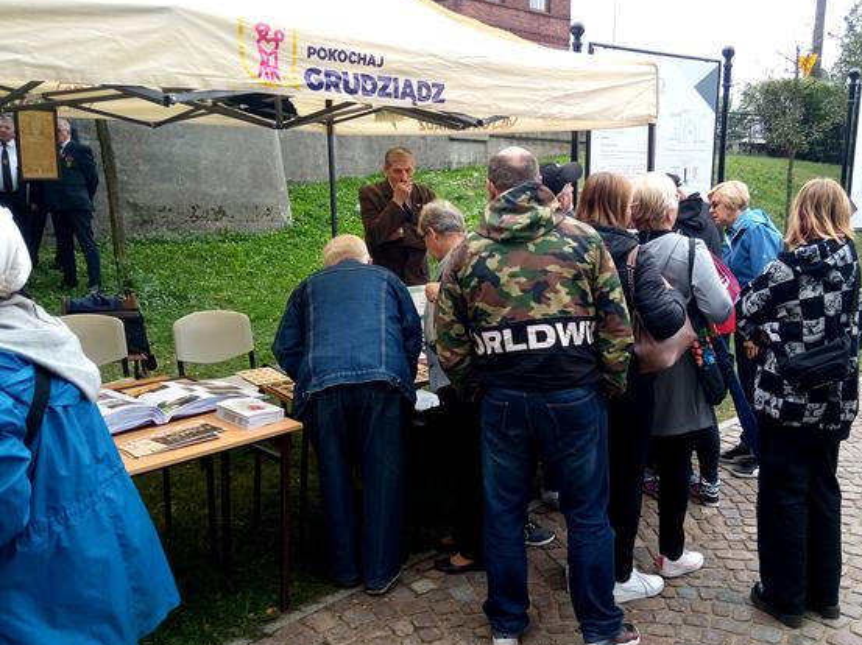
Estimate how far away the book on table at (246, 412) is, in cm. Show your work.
Opposite edges: (218, 416), (283, 409)
Actual span ≈ 27.0 cm
Span in the image = √((283 − 218)² + (416 − 409)²) = 65 px
Focal length ≈ 790 px
Depth = focal length × actual span ÷ span in the image = 790 × 27.0 ÷ 65 = 328.2 cm
